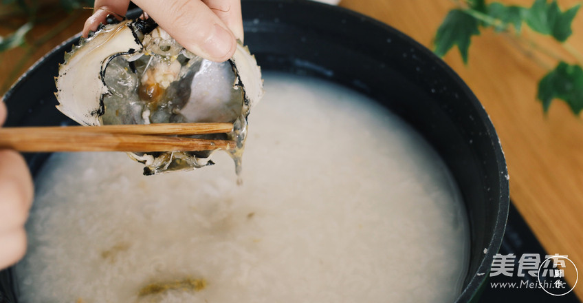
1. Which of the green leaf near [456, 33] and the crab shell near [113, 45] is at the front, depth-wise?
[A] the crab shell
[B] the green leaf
[A]
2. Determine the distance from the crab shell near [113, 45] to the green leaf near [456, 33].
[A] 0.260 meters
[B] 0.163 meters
[A]
